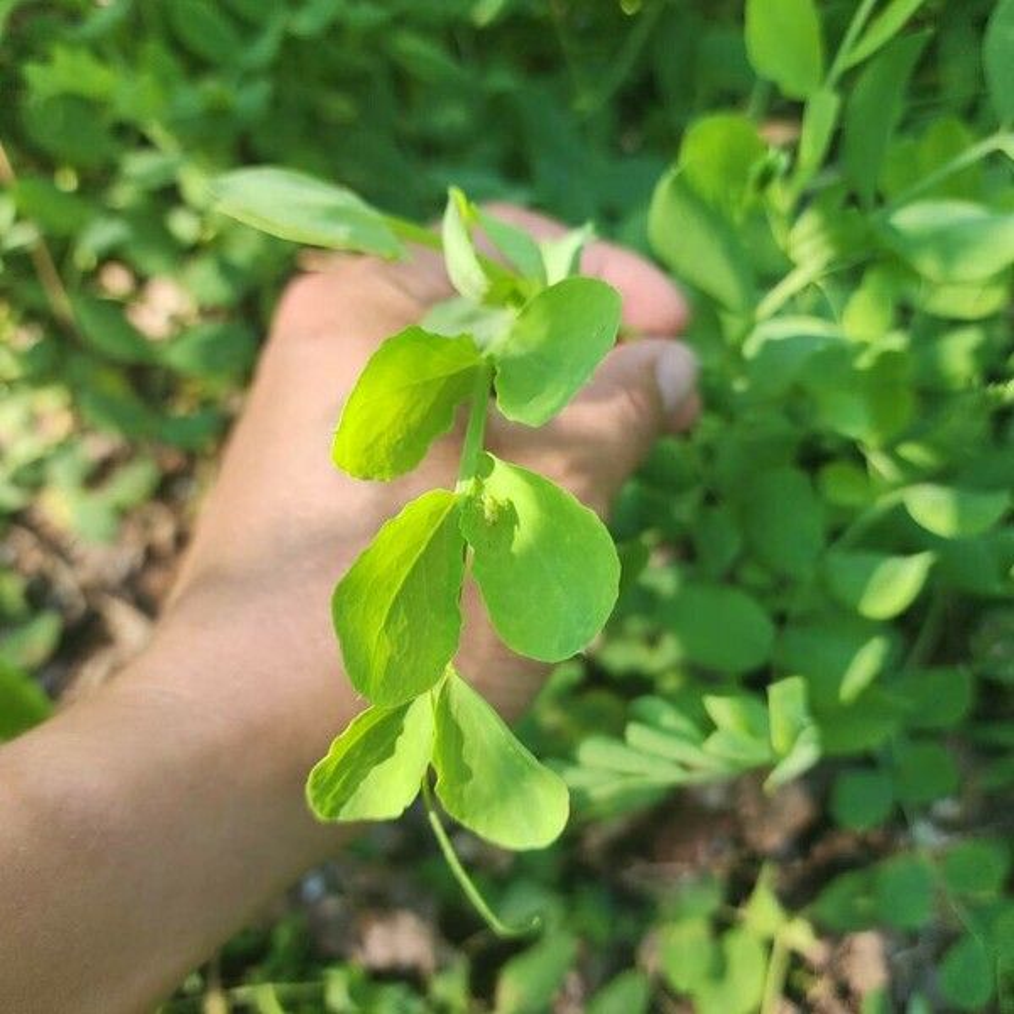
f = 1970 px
Q1. How wide is the green leaf @ x=403, y=602, so I know how far to open the claw? A rough figure will do.
A1. 2cm

Q2. Give me a length estimate for the green leaf @ x=403, y=602. A rough figure will do.
A2. 4cm

